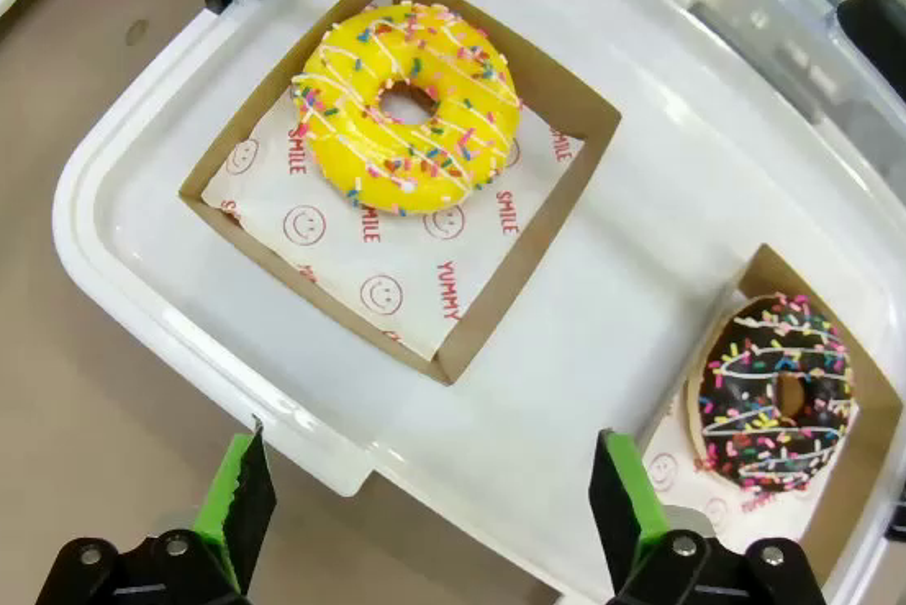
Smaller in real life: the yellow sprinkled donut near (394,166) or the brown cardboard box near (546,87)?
The yellow sprinkled donut

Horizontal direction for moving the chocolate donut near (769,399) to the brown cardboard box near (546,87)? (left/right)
Left

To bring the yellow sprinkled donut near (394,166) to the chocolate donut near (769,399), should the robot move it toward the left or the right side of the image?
Right

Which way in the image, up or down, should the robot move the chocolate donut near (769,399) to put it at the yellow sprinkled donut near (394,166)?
Up

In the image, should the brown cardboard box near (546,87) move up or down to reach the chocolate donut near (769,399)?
Down

